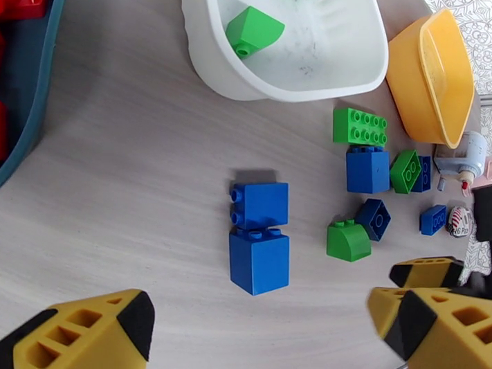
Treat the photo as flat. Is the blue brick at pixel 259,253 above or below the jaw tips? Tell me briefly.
In the photo, the blue brick at pixel 259,253 is above the jaw tips.
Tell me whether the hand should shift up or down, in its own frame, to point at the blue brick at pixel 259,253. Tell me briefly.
Go down.
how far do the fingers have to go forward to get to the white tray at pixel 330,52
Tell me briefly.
That'd be 22.2 centimeters.
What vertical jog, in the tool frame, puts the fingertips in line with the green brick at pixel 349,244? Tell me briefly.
Go 8.6 centimeters down.
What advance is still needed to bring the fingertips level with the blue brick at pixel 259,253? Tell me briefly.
The blue brick at pixel 259,253 is 8.7 centimeters ahead.
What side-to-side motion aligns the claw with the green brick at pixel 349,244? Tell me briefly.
My estimate is 7.3 centimeters to the right.
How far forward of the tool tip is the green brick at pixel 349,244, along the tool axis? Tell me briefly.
Still 13.6 centimeters.
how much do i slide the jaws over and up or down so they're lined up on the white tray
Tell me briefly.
Shift it 5.9 centimeters to the right and 7.0 centimeters up.
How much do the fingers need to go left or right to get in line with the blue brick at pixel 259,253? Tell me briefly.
About 0.7 centimeters to the left.
